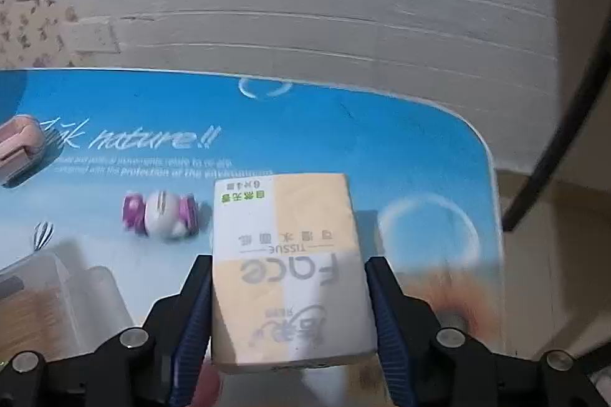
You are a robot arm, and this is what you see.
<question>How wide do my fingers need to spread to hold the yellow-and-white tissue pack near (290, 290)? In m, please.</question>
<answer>Maybe 0.045 metres.</answer>
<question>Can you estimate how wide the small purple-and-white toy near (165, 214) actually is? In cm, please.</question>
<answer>About 2.1 centimetres across.</answer>
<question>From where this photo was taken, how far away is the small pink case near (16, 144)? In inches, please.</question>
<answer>The camera is 7.4 inches from the small pink case near (16, 144).</answer>
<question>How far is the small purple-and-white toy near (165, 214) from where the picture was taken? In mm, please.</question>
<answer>I'd say 160 millimetres.</answer>
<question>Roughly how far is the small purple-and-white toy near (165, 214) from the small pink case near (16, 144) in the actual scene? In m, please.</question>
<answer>0.118 metres or so.</answer>
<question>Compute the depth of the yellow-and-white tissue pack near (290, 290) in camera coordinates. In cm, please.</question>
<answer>Maybe 10.4 centimetres.</answer>
